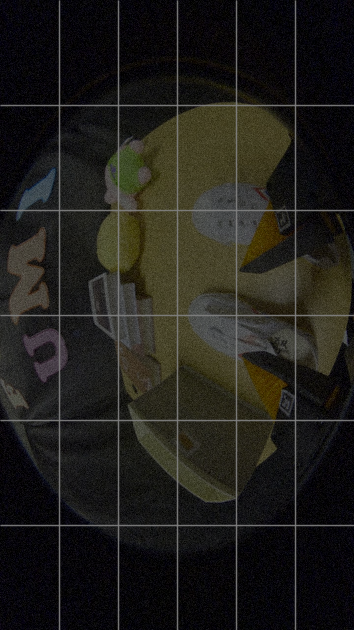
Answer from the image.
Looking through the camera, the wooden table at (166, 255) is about 32cm away.
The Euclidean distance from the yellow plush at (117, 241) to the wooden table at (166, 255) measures 14cm.
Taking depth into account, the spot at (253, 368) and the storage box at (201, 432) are 18cm apart.
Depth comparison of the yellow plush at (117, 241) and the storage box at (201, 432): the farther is the yellow plush.
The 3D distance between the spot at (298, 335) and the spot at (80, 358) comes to 97cm.
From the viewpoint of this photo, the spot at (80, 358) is 68cm away.
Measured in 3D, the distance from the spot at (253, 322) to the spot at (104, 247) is 40cm.
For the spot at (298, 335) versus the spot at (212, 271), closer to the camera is the spot at (298, 335).
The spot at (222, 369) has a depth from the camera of 29cm.
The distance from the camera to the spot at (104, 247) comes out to 34cm.
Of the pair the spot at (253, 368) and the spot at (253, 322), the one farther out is the spot at (253, 322).
